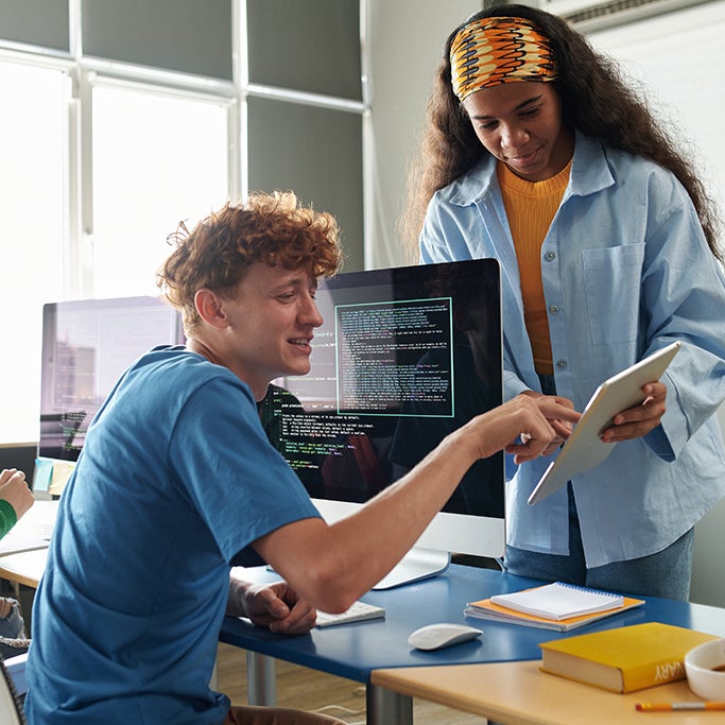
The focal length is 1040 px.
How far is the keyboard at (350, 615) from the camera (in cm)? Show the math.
Endpoints: (315, 622), (384, 610)
Actual size ≈ 10.8 cm
Size in pixels = √((384 − 315)² + (622 − 610)²) = 70 px
Depth = focal length × actual size ÷ size in pixels = 1040 × 10.8 ÷ 70 = 160.5 cm
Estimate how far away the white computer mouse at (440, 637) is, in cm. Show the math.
Endpoints: (409, 645), (480, 629)
Actual size ≈ 10.1 cm
Size in pixels = √((480 − 409)² + (645 − 629)²) = 73 px
Depth = focal length × actual size ÷ size in pixels = 1040 × 10.1 ÷ 73 = 143.9 cm
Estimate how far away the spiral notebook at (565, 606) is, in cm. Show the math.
Endpoints: (465, 613), (643, 601)
Actual size ≈ 27.2 cm
Size in pixels = √((643 − 465)² + (613 − 601)²) = 178 px
Depth = focal length × actual size ÷ size in pixels = 1040 × 27.2 ÷ 178 = 158.9 cm
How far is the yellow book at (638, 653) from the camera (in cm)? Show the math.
Endpoints: (542, 670), (715, 637)
Actual size ≈ 21.3 cm
Size in pixels = √((715 − 542)² + (670 − 637)²) = 176 px
Depth = focal length × actual size ÷ size in pixels = 1040 × 21.3 ÷ 176 = 125.9 cm
